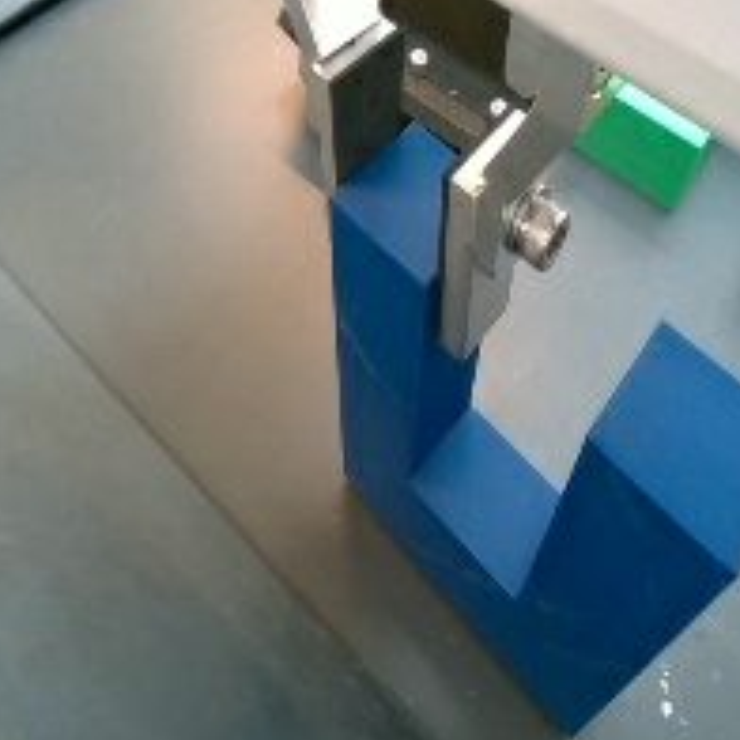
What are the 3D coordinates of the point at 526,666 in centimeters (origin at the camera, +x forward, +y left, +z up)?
(18.0, -4.9, -6.9)

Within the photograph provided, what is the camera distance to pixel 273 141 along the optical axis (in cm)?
30.1

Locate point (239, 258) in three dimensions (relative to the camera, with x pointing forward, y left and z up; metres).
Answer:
(0.266, 0.058, 0.037)

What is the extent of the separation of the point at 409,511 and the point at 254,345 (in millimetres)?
91

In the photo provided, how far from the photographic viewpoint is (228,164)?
293 millimetres

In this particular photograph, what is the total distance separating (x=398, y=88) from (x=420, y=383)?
5.5 centimetres

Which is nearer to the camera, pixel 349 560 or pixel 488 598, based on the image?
pixel 488 598

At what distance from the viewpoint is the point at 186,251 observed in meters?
0.268

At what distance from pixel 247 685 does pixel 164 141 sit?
0.723 feet

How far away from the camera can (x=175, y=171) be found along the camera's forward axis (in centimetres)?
29.0

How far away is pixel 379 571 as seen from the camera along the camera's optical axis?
0.204 metres

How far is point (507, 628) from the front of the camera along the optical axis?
176 millimetres

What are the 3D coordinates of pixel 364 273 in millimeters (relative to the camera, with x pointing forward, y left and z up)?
(145, 1, 18)

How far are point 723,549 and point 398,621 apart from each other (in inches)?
4.61

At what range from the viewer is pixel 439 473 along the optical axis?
0.185 meters

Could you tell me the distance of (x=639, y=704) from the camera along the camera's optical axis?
0.185 meters

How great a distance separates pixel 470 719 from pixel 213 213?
0.198 meters

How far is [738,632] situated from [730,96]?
183mm

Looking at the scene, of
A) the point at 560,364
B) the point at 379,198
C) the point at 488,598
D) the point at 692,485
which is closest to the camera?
the point at 692,485

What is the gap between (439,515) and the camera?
7.02 inches

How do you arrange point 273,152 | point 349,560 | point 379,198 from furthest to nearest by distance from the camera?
point 273,152 > point 349,560 > point 379,198

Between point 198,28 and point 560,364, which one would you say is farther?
point 198,28

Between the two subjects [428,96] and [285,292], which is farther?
[428,96]
